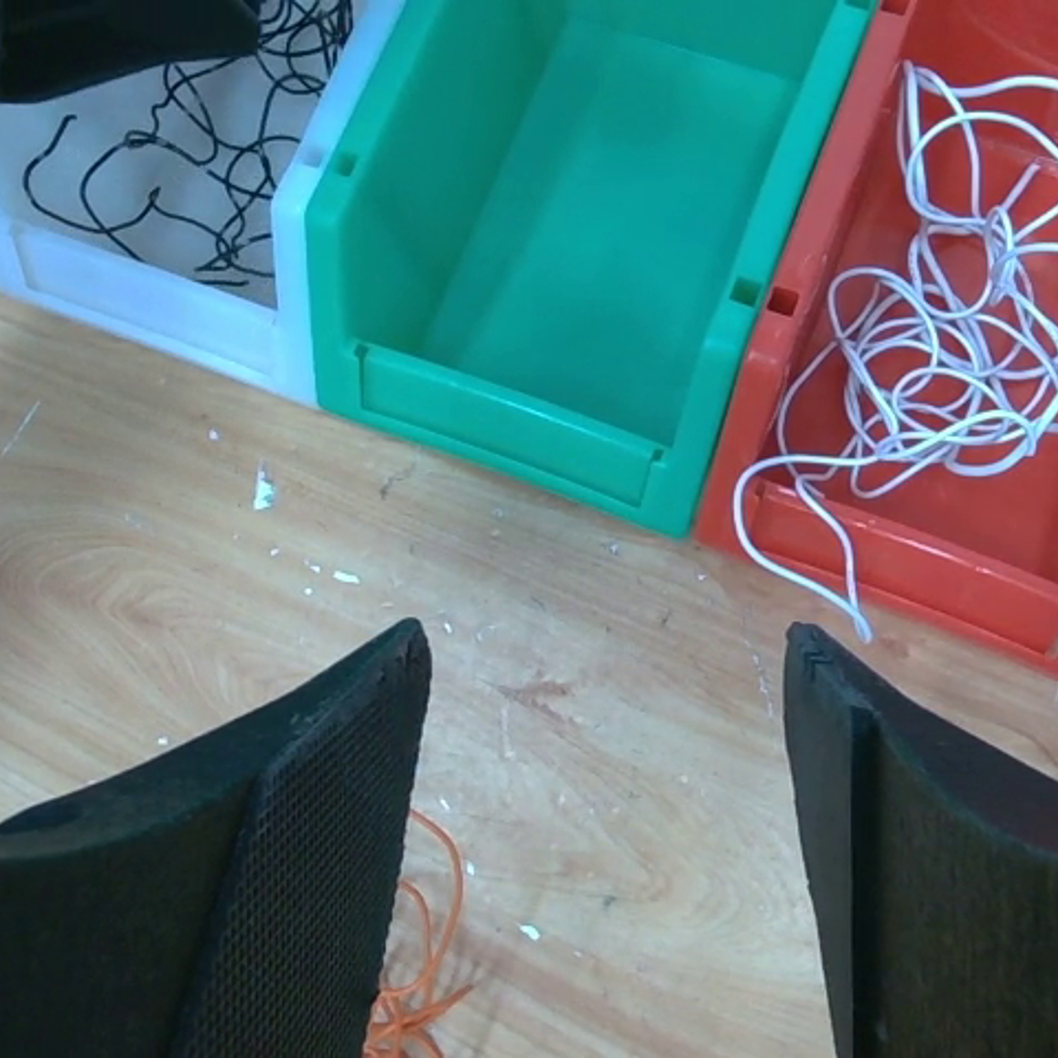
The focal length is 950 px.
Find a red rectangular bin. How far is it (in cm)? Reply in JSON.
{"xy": [1015, 583], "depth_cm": 25.0}
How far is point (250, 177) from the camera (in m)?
0.34
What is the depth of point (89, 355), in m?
0.33
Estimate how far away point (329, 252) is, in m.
0.25
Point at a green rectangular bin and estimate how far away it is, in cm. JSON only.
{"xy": [560, 188], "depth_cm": 32.7}
